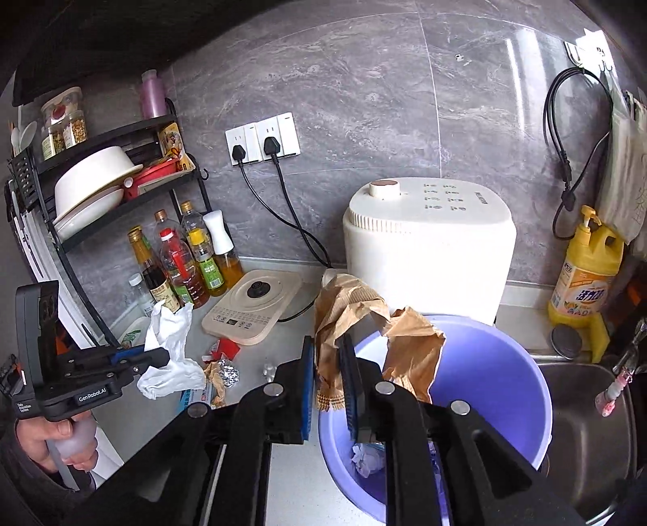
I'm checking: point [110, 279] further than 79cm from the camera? no
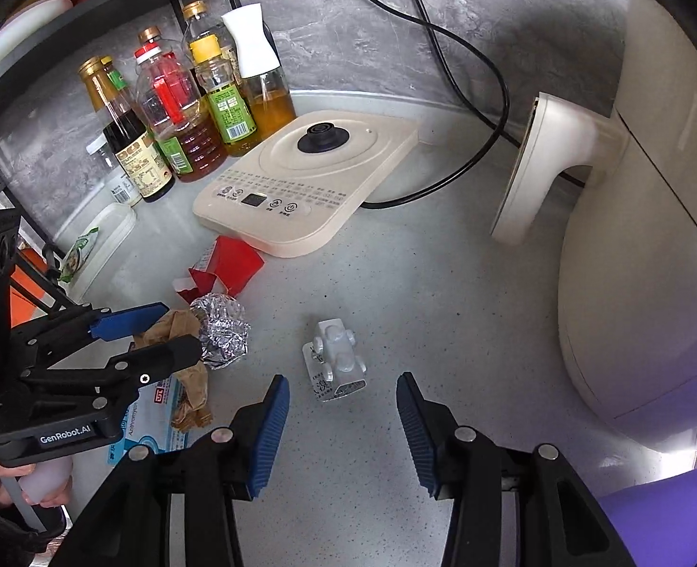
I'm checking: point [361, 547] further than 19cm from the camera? no
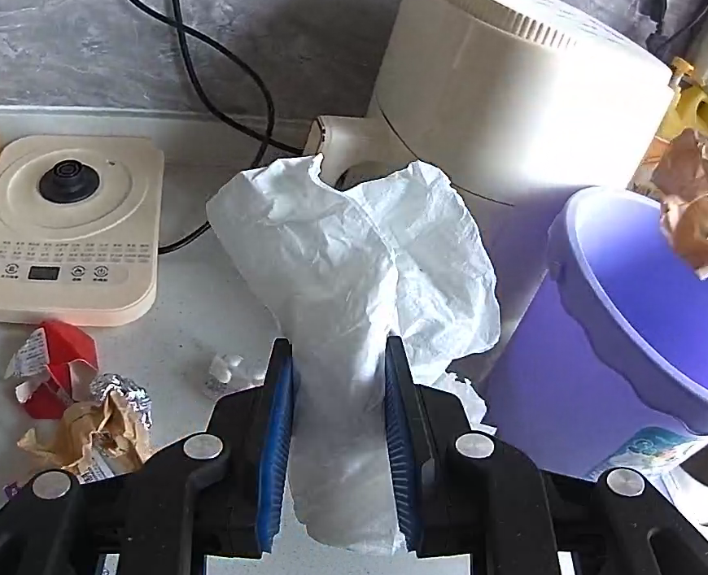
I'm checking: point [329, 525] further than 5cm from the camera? yes
